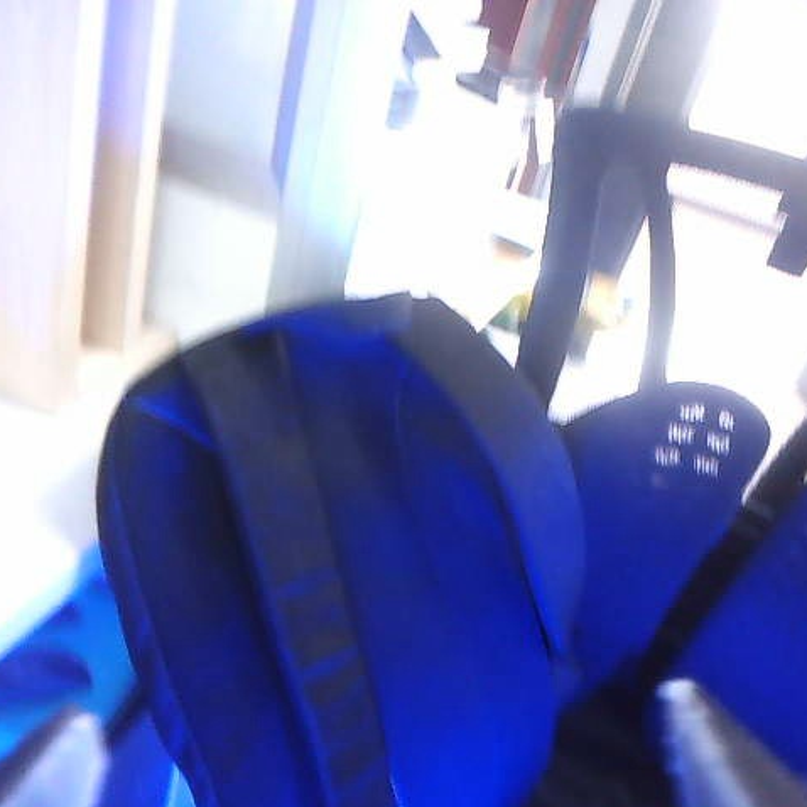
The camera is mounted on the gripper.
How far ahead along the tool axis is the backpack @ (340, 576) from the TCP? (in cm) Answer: I'd say 28.1 cm.
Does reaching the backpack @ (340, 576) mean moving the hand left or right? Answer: For the backpack @ (340, 576), it's left.
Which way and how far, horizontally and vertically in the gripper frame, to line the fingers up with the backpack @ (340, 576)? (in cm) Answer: You'd move 6.0 cm to the left and 22.7 cm down.
